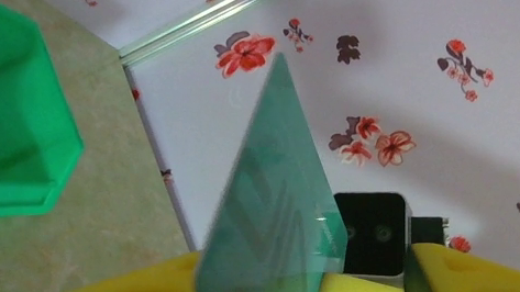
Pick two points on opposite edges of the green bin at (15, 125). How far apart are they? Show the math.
True size ≈ 18.3 cm
Edge pixels: (27, 18), (27, 214)
Apparent size = 214 - 18 = 196 px
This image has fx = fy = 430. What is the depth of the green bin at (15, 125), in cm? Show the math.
Depth = focal length * true size / apparent size = 430 * 18.3 / 196 = 40.1 cm
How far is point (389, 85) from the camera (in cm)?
77.0
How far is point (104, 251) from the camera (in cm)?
48.6
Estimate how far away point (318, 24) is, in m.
0.816
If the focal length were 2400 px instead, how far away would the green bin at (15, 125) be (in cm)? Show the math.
Depth = focal length * true size / apparent size = 2400 * 18.3 / 196 = 224.1 cm
